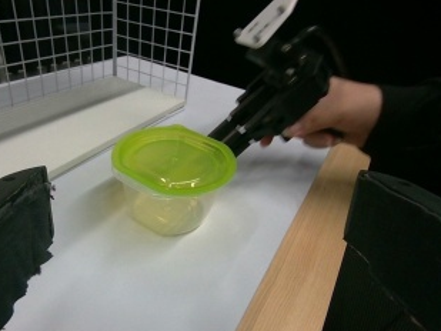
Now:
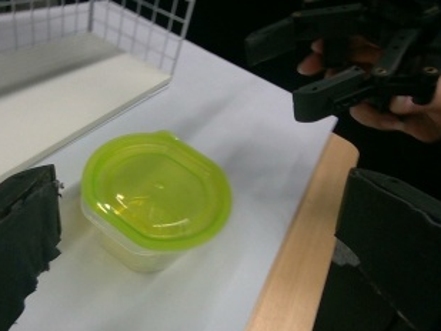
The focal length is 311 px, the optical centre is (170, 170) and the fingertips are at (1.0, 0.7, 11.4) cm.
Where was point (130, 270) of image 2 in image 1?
[157, 234]
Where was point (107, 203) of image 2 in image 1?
[132, 168]
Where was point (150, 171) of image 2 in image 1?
[166, 151]
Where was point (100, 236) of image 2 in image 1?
[130, 212]
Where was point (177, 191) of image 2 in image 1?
[189, 161]
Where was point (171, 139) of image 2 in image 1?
[184, 129]
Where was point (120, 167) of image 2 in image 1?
[141, 150]
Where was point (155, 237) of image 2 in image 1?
[172, 187]
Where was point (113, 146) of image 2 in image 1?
[135, 134]
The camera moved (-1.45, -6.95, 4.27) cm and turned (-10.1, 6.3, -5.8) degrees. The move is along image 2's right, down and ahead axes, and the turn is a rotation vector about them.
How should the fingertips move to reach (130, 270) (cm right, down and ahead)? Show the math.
Match in image 1: (157, 234)
Lens distortion: small
Corrected for the turn = (157, 234) rotated by (10.1, -6.3, 5.8) degrees = (119, 175)
Shift in y = 175 - 270 = -95 px
Pixels from centre = 175 - 170 = 5 px
Depth = (focal length × move down - pixels from centre × move ahead) / shift = (311 × (-6.95) - 5 × 4.27) / (-95) = (-2161.45 - 21.35) / (-95) = -2182.8 / (-95) = 23.0 cm
Right of the camera = (x - centre x) × depth / focal length = (130 - 170) × 23.0 / 311 = -3.0 cm
Down from the camera = (y - centre y) × depth / focal length = (270 - 170) × 23.0 / 311 = 7.4 cm
Offset = (right, down, depth) - fingertips = (-3.0, 7.4, 23.0) - (1.0, 0.7, 11.4) = (-4.0, 6.7, 11.6) cm
If I closed now, would that point be between the fingertips? no
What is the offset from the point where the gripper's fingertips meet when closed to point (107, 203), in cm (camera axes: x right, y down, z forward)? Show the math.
Match in image 1: (132, 168)
Lens distortion: small
Corrected for the turn = (132, 168) rotated by (10.1, -6.3, 5.8) degrees = (99, 106)
Shift in y = 106 - 203 = -97 px
Pixels from centre = 106 - 170 = -64 px
Depth = (focal length × move down - pixels from centre × move ahead) / shift = (311 × (-6.95) - (-64) × 4.27) / (-97) = (-2161.45 - (-273.28)) / (-97) = -1888.17 / (-97) = 19.5 cm
Right of the camera = (x - centre x) × depth / focal length = (107 - 170) × 19.5 / 311 = -4.0 cm
Down from the camera = (y - centre y) × depth / focal length = (203 - 170) × 19.5 / 311 = 2.1 cm
Offset = (right, down, depth) - fingertips = (-4.0, 2.1, 19.5) - (1.0, 0.7, 11.4) = (-5.0, 1.4, 8.1) cm
If I closed now, would that point be between the fingertips? no
